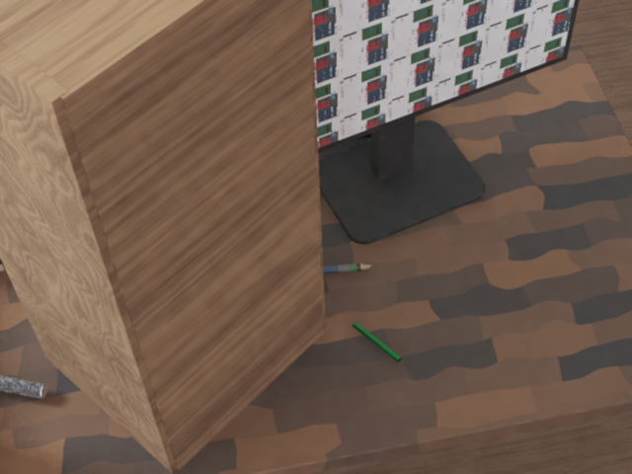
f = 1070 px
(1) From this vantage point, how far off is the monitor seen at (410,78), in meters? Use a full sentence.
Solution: The estimated depth of the monitor seen at (410,78) from the camera is 1.40 m.
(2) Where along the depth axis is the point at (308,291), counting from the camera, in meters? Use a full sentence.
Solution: The estimated depth of the point at (308,291) from the camera is 1.31 m.
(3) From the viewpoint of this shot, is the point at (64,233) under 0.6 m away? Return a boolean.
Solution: false
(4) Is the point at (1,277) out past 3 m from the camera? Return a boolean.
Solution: false
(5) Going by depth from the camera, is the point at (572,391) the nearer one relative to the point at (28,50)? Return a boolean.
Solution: false
